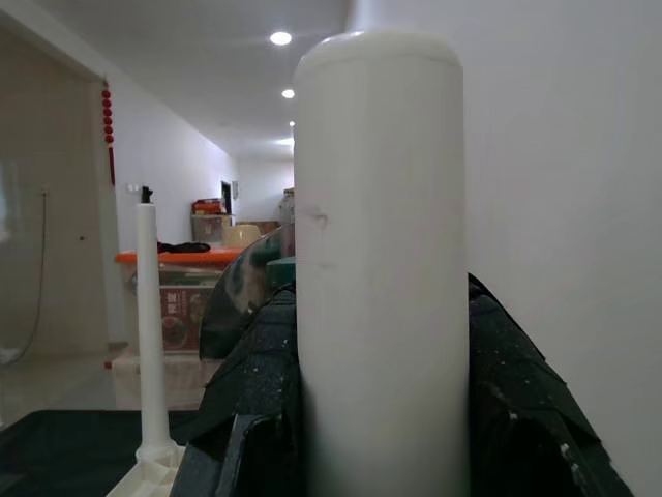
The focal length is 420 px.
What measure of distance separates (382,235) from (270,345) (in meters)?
0.025

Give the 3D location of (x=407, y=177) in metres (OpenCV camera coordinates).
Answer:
(0.011, -0.009, 0.061)

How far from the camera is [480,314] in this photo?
7.6cm

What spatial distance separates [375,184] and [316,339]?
25mm

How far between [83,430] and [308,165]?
97.4cm

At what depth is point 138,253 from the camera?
0.584 m

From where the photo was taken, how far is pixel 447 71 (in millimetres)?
64

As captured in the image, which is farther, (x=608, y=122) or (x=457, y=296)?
(x=608, y=122)

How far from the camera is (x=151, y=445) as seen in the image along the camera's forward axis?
607 mm

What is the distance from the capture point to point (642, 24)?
302mm

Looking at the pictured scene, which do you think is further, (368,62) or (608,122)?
(608,122)

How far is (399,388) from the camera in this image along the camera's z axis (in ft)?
0.202

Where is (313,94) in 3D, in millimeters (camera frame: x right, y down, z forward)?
(-3, -23, 65)

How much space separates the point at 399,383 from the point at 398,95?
42mm

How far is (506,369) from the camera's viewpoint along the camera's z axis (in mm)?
63

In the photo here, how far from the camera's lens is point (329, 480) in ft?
0.214

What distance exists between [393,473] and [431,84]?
0.058 metres

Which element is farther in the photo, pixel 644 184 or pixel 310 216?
pixel 644 184

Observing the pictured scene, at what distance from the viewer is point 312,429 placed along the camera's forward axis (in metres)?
0.066

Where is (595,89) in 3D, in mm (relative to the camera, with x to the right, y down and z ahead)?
(219, -127, 350)

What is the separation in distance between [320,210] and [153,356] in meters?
0.614
